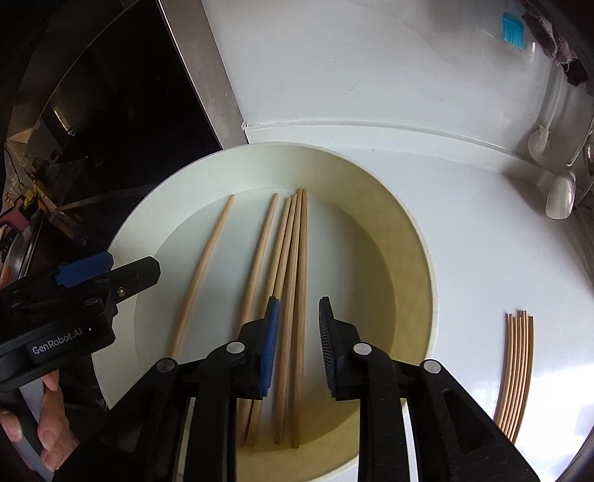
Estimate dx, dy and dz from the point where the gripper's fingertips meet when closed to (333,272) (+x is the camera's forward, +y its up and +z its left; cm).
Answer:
(6.1, 1.8, -2.8)

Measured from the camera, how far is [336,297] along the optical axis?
179mm

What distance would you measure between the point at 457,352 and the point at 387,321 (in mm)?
89

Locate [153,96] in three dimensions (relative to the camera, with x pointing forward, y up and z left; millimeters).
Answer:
(183, 184, 173)

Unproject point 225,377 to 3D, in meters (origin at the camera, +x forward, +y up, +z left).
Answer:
(0.062, -0.041, 0.024)

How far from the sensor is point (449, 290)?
0.190 metres

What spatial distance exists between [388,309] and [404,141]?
0.245 meters

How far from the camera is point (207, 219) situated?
0.242 m

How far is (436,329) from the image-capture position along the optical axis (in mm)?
103

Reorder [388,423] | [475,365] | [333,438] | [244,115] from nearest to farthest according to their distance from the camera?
[388,423] → [333,438] → [475,365] → [244,115]

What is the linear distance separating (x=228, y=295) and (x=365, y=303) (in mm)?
117

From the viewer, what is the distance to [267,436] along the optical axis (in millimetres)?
127

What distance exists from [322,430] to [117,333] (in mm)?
207

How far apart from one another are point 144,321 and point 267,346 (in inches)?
7.42

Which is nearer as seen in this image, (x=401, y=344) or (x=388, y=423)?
(x=388, y=423)

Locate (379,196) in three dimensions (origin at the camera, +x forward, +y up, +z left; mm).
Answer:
(165, 42, -62)

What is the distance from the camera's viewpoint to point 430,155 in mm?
281

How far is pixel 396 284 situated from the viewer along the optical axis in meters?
0.167

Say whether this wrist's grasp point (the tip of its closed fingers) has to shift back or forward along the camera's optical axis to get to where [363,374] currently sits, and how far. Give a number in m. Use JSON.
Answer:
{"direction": "back", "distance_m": 0.060}

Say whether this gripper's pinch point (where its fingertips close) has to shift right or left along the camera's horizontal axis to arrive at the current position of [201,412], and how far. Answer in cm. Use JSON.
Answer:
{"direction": "left", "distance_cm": 2.8}

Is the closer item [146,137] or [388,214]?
[388,214]

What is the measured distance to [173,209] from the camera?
23.1cm

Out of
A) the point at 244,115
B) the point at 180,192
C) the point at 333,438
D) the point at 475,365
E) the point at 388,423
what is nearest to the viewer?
the point at 388,423

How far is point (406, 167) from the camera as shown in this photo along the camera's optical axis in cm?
27.8

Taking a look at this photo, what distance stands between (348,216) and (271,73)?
0.215 m

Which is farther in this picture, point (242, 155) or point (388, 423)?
point (242, 155)

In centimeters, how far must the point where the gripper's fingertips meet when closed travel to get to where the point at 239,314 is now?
7.7
